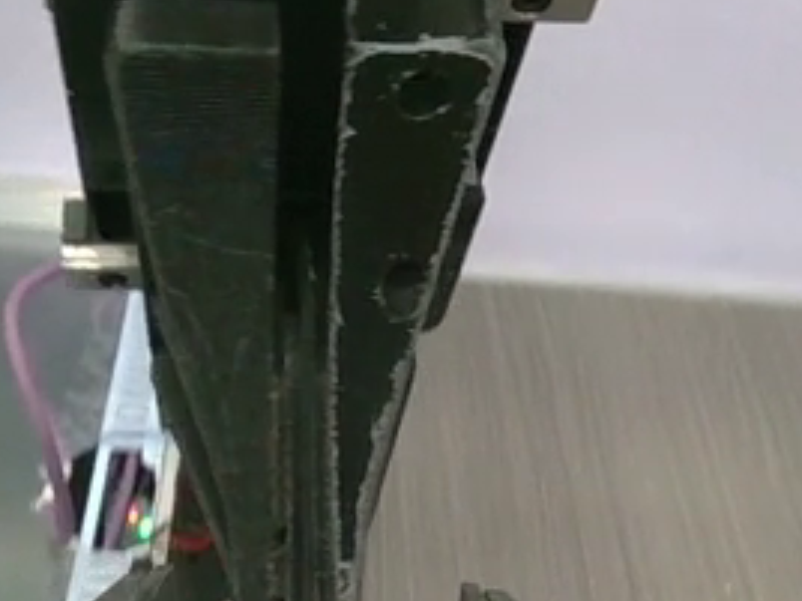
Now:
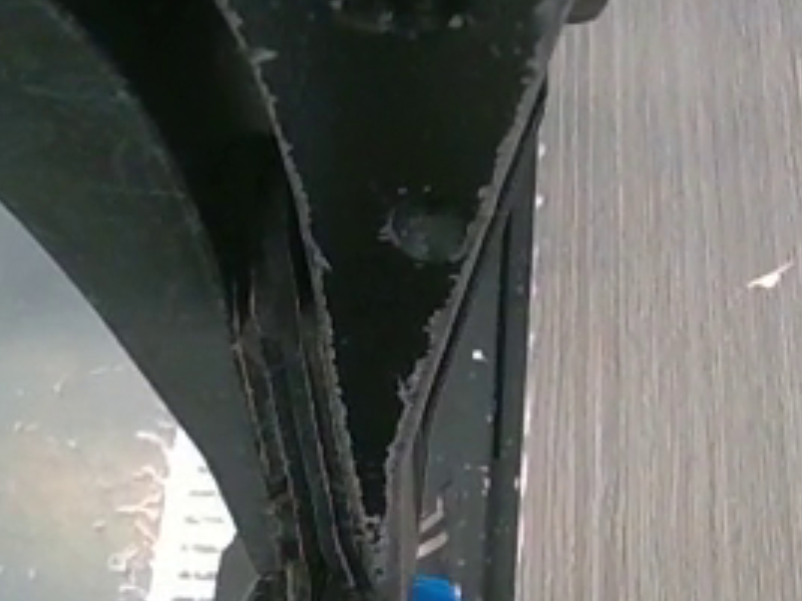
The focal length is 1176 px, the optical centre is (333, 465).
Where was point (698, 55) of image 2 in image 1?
[465, 475]
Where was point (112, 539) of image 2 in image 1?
out of view
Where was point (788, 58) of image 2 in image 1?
[533, 479]
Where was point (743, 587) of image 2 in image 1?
out of view
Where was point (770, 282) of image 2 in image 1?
out of view
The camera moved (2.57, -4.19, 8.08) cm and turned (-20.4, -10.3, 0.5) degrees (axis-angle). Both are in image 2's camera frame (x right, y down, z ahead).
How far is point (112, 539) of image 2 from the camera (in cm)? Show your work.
In image 1: out of view, so can't triangulate
Depth by eye ≈ 46.1 cm
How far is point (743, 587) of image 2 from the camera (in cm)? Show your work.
In image 1: out of view, so can't triangulate
Depth by eye ≈ 43.9 cm
